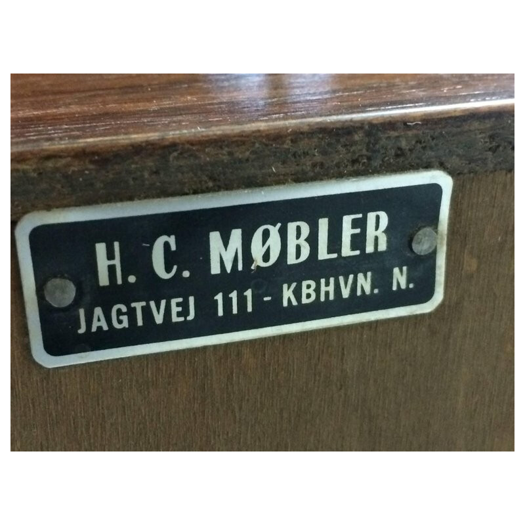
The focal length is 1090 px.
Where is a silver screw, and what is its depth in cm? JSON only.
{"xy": [60, 292], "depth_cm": 12.1}
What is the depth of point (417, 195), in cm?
13.0
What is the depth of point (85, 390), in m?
0.129
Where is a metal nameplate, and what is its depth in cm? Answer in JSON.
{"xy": [232, 266], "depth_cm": 12.6}
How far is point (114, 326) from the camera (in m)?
0.125
